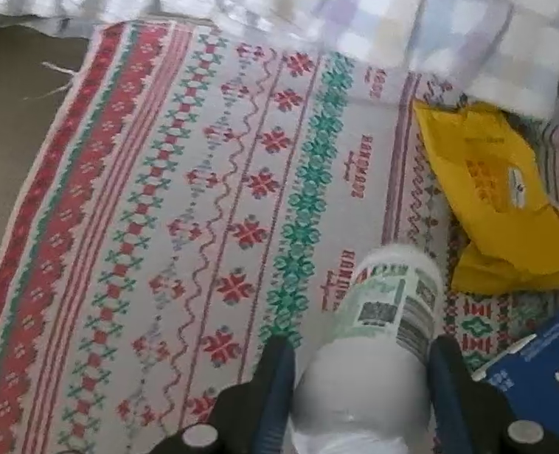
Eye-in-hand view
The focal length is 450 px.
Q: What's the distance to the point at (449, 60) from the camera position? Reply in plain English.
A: Maybe 0.204 metres.
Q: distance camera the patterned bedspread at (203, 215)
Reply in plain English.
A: Its depth is about 0.220 metres.
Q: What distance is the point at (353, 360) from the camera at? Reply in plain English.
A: I'd estimate 0.104 metres.
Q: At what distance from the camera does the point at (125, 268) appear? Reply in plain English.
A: The camera is 0.206 metres from the point at (125, 268).
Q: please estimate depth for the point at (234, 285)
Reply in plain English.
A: Depth: 0.204 metres.
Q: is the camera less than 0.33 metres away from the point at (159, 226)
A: Yes.
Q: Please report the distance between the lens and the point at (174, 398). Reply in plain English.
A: About 0.180 metres from the camera.
